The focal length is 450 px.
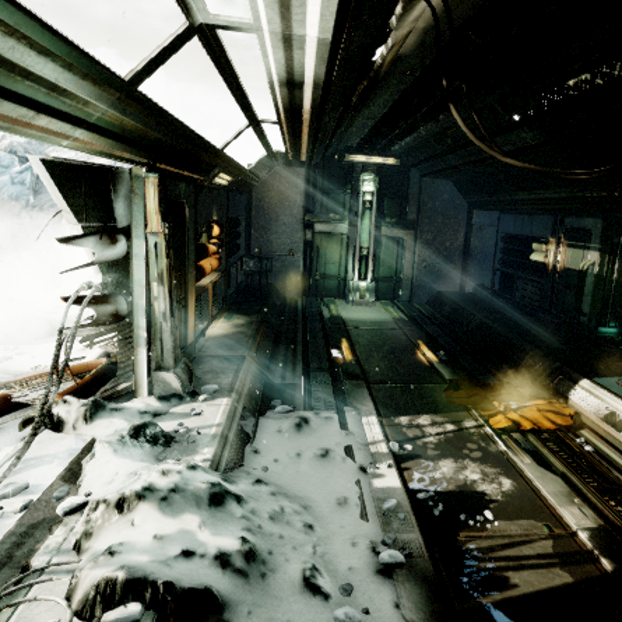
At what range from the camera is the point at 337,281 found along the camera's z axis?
14369 millimetres

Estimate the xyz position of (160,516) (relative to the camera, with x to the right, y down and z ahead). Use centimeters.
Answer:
(-105, 146, 346)

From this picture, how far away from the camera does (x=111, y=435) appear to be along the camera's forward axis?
4.76m

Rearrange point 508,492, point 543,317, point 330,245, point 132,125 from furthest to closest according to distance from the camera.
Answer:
point 330,245 > point 543,317 > point 508,492 > point 132,125

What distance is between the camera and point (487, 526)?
4.16 meters

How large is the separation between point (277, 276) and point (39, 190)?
11.7 metres

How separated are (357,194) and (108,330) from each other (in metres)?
9.57

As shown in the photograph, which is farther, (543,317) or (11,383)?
(543,317)

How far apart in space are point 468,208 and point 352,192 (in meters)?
3.84

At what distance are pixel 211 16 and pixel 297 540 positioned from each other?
3.93 m

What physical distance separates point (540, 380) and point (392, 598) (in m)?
5.48

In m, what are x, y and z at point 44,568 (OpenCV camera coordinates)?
(-1.67, 1.62, 3.17)

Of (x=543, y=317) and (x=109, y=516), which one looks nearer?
(x=109, y=516)

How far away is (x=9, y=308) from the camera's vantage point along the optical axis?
10887 mm

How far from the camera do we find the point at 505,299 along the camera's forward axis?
12271 millimetres

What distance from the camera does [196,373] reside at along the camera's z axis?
6568 mm

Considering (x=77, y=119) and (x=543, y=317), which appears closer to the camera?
(x=77, y=119)

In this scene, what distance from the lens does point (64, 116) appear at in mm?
2945

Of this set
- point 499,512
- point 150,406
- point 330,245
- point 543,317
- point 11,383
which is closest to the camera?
point 499,512

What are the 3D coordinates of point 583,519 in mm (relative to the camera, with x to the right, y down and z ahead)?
(2659, 2023, 4196)

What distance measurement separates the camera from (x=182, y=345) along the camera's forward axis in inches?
268

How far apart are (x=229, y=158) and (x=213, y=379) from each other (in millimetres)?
3732

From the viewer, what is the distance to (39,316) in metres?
10.0
